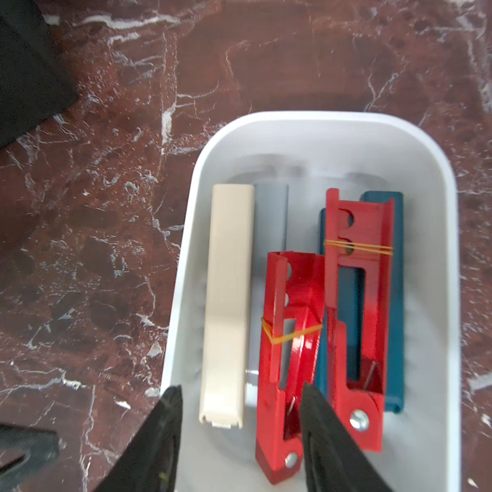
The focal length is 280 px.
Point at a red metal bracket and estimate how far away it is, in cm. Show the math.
Location: (359, 222)
Edges: (327, 319), (387, 321)
Size in pixels = √((387 − 327)² + (321 − 319)²) = 60 px
Real size ≈ 3.9 cm
Distance from the camera = focal length × real size ÷ size in pixels = 280 × 3.9 ÷ 60 = 18.2 cm
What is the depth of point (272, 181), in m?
0.248
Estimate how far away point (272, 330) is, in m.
0.168
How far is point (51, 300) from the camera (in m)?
0.265
